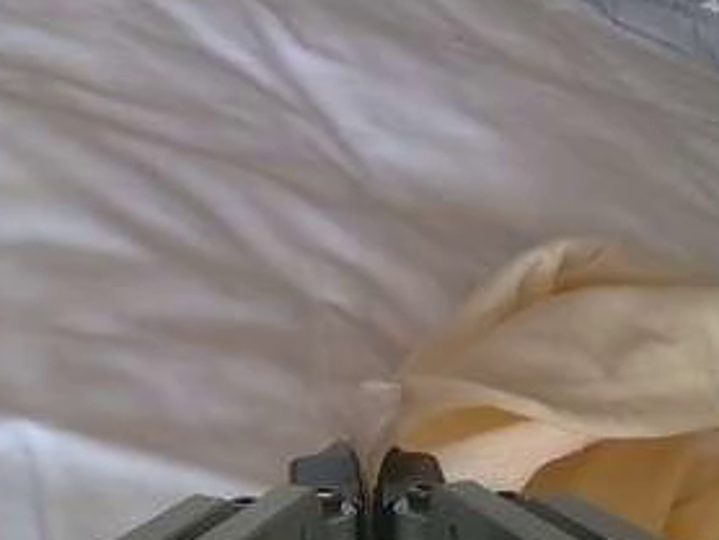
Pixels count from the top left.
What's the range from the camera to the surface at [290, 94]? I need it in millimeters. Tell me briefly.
Looks like 562 millimeters.
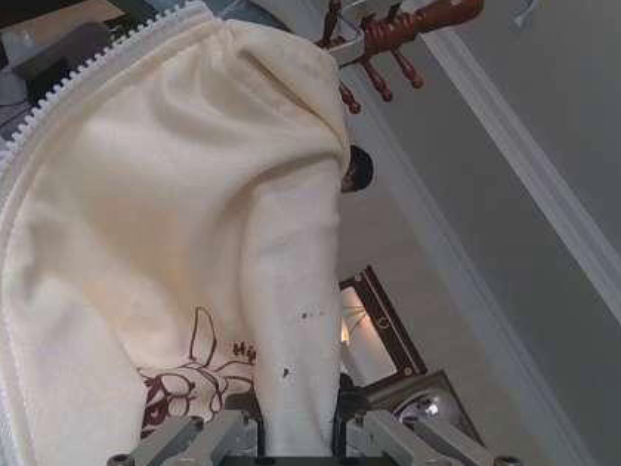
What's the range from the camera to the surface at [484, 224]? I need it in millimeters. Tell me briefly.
Looks like 3455 millimeters.
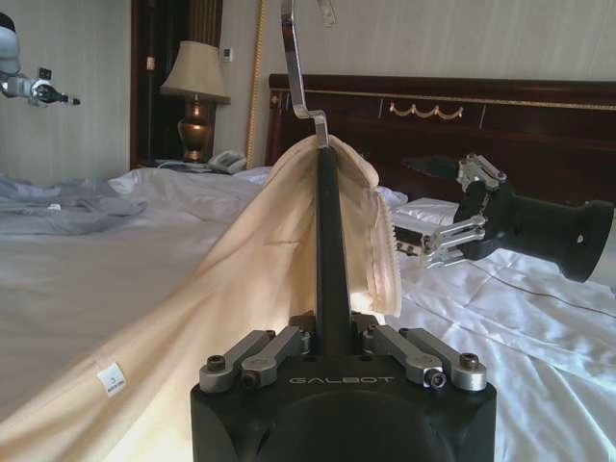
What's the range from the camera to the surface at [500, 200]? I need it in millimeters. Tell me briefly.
Looks like 332 millimeters.
